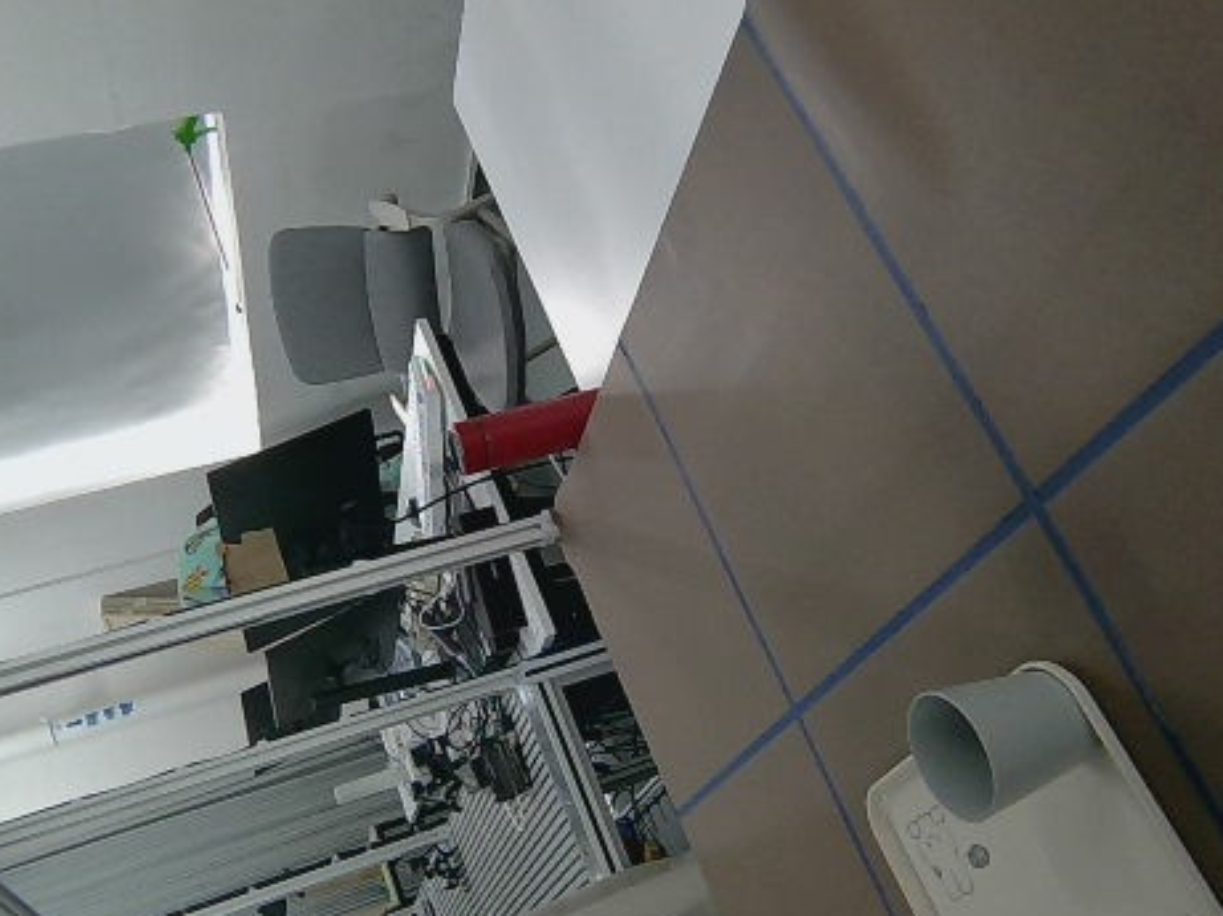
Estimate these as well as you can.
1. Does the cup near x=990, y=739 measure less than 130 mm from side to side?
yes
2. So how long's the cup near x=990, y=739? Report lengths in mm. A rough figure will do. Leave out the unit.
97
